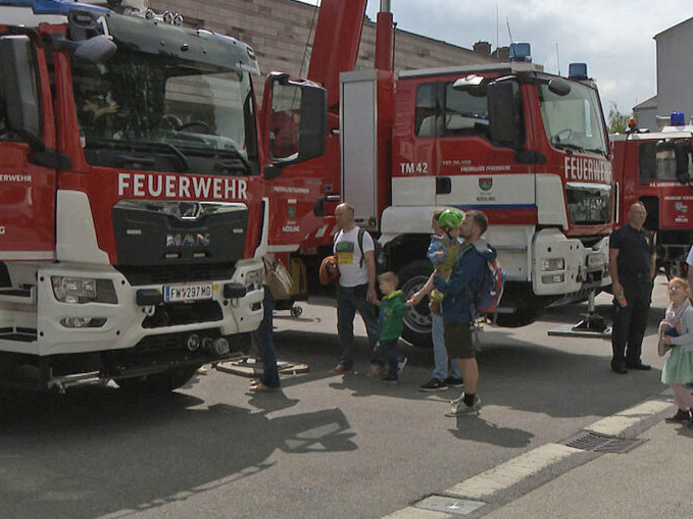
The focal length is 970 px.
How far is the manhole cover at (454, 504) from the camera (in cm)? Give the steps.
Edge pixels: (418, 501), (478, 510)
Real size ≈ 33.4 cm
Size in pixels = √((478 - 418)² + (510 - 501)²) = 61 px
Depth = focal length × real size / size in pixels = 970 × 33.4 / 61 = 531.1 cm
